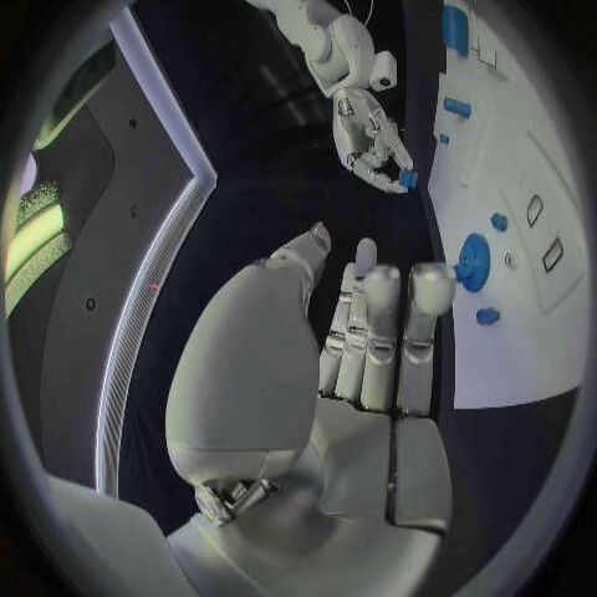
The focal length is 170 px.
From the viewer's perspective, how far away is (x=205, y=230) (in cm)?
119.5

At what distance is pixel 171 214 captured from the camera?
1133 mm

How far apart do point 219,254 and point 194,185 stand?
827 mm

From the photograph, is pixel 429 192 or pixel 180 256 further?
pixel 180 256

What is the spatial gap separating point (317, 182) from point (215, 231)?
2.588 feet

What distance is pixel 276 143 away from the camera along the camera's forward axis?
48.30 inches

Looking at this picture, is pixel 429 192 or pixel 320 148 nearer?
pixel 429 192

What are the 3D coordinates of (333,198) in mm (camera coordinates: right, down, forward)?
(187, -461, 885)

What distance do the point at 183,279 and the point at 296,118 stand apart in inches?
52.58

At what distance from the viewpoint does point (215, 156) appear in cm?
136.0

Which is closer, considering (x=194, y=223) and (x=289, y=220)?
(x=289, y=220)

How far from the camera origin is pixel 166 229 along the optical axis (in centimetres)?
110.3

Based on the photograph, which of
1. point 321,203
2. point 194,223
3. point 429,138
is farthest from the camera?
point 194,223

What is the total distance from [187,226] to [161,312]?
0.643m

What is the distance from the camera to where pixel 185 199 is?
122.8 cm

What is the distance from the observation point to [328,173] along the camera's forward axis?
3.248 feet

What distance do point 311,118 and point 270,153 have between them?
463 millimetres

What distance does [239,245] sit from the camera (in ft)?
3.298

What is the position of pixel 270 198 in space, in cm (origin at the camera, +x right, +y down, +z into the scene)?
(-21.0, -55.8, 107.5)

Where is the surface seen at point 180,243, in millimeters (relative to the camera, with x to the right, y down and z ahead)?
(-1039, -392, 1220)

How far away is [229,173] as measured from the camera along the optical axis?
145.0 cm

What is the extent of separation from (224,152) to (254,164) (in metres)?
0.368

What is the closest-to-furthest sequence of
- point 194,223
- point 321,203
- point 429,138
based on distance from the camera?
point 429,138
point 321,203
point 194,223
